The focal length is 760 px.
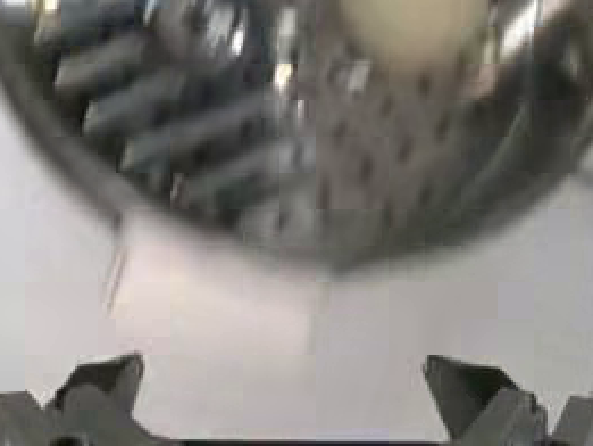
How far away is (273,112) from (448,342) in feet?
0.81

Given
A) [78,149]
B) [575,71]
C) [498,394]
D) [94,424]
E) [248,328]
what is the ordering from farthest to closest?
[575,71], [248,328], [78,149], [498,394], [94,424]

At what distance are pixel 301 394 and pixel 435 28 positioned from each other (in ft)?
0.84

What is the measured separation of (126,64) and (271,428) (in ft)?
0.86

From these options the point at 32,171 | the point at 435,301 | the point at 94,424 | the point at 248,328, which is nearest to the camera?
the point at 94,424

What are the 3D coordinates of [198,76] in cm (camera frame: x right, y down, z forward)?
(-4.6, -6.9, 35.1)

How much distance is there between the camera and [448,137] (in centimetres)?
38.5

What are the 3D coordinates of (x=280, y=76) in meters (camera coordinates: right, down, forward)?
(-0.008, -0.071, 0.363)

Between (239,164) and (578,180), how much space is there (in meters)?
0.33

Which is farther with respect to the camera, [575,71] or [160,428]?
[160,428]

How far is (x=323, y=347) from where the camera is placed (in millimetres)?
506

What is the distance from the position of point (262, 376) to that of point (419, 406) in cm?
11.2

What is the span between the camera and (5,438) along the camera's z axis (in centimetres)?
15.7

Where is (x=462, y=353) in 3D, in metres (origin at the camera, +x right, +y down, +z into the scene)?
(0.114, 0.090, 0.534)

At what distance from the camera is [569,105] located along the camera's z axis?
0.34m

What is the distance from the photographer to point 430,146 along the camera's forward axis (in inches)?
15.02

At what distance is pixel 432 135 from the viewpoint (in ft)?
1.25

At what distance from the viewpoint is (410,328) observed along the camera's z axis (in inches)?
20.70

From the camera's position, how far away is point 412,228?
35.6 cm

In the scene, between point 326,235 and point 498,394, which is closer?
point 498,394

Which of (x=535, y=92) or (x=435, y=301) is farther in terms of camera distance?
(x=435, y=301)

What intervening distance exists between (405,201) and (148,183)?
12.6 cm

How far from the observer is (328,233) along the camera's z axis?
361 mm
